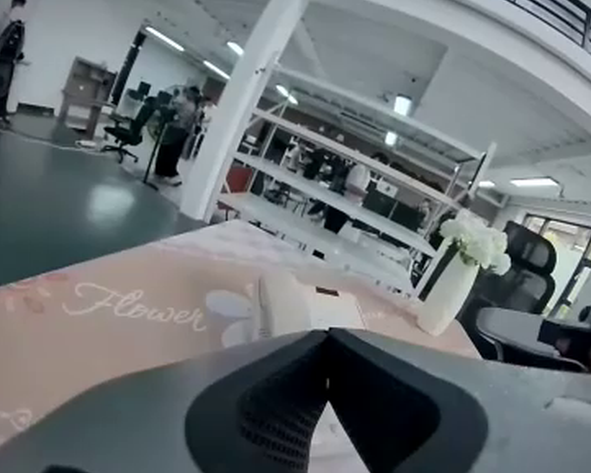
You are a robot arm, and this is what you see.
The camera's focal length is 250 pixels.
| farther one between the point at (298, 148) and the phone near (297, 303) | the point at (298, 148) |
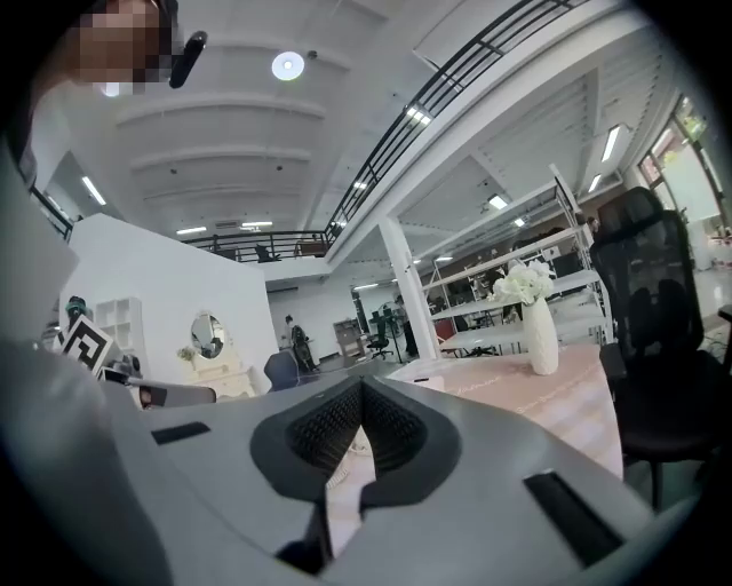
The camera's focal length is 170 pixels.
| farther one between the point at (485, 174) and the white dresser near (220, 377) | the point at (485, 174) |
